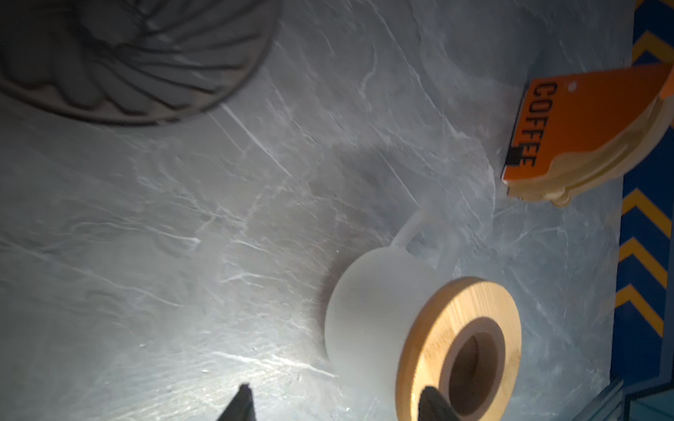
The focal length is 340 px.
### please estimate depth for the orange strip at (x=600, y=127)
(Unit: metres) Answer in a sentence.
Relative to the camera, the orange strip at (x=600, y=127) sits at a depth of 0.304m.

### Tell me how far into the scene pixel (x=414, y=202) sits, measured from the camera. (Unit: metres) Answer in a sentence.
The depth of pixel (x=414, y=202) is 0.294m.

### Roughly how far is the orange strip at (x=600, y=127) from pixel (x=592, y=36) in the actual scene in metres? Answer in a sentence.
The orange strip at (x=600, y=127) and pixel (x=592, y=36) sit about 0.243m from each other.

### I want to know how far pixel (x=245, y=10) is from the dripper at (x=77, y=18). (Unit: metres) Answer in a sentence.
Measured in 3D, the distance from pixel (x=245, y=10) to the dripper at (x=77, y=18) is 0.085m.

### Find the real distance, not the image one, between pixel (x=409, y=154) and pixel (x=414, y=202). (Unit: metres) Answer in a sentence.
The distance separating pixel (x=409, y=154) and pixel (x=414, y=202) is roughly 0.038m.

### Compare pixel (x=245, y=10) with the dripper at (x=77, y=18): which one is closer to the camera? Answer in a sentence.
Of pixel (x=245, y=10) and the dripper at (x=77, y=18), the camera is closer to the dripper at (x=77, y=18).

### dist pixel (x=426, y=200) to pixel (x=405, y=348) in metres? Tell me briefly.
Straight-line distance, pixel (x=426, y=200) to pixel (x=405, y=348): 0.156m.

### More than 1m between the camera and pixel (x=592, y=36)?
nope

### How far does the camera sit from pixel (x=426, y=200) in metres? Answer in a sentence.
Pixel (x=426, y=200) has a depth from the camera of 0.302m.

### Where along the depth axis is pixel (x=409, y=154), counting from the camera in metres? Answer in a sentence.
The estimated depth of pixel (x=409, y=154) from the camera is 0.286m.

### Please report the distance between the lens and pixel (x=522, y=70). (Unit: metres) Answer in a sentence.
Along the camera's viewing axis, pixel (x=522, y=70) is 0.370m out.

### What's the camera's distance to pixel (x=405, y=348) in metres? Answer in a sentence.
Seen from the camera, pixel (x=405, y=348) lies at a depth of 0.173m.

